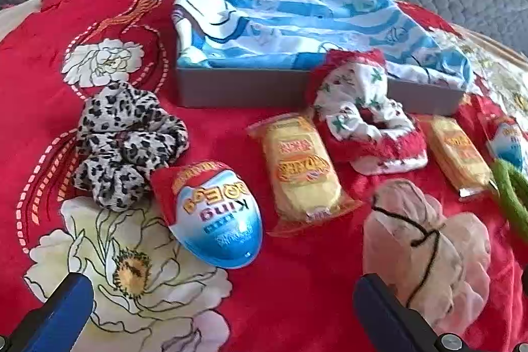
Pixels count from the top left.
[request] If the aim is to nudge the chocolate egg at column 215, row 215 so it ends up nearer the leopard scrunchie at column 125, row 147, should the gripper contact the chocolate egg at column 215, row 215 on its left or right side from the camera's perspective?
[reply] Right.
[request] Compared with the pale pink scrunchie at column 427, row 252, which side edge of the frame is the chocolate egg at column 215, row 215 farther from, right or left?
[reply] Right.
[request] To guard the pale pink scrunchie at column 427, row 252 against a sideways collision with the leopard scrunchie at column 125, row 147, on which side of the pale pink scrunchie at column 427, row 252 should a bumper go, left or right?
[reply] Left.
